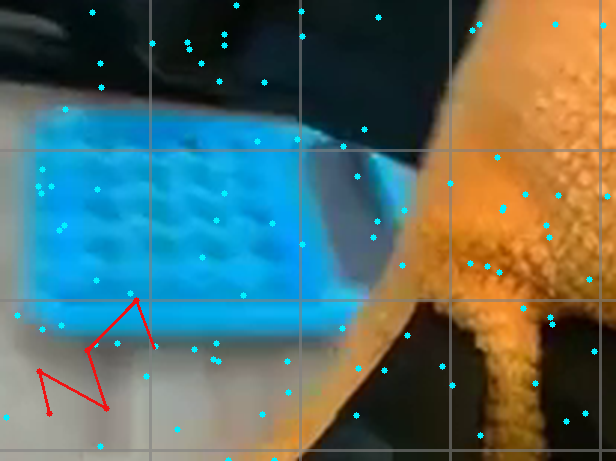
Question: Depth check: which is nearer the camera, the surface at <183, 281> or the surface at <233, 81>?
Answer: the surface at <233, 81>

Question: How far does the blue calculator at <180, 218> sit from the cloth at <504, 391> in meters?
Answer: 0.295 metres

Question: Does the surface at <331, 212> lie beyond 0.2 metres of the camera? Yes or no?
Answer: yes

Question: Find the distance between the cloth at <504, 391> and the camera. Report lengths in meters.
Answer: 0.085 metres

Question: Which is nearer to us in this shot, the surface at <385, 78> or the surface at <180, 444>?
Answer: the surface at <385, 78>

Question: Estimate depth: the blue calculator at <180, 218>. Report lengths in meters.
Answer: 0.371 metres

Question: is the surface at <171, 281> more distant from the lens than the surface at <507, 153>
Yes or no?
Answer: yes

